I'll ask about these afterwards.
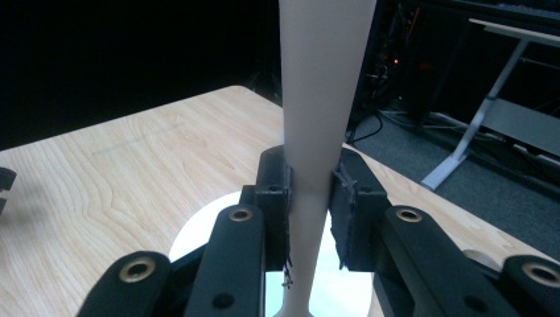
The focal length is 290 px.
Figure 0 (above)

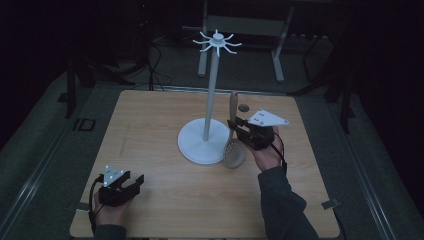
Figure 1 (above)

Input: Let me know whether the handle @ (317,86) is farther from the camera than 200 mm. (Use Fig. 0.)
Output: Nope
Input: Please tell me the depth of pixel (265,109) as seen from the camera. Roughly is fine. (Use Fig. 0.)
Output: Maybe 587 mm.
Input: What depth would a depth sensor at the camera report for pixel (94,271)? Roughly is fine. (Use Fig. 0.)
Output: The camera is 283 mm from pixel (94,271).
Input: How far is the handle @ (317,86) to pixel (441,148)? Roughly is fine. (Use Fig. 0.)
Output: About 1905 mm apart.
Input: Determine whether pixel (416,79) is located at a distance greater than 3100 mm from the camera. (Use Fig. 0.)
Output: Nope
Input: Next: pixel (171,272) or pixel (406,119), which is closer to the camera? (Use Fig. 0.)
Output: It's pixel (171,272).
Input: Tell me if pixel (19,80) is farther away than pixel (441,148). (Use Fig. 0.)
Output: Nope
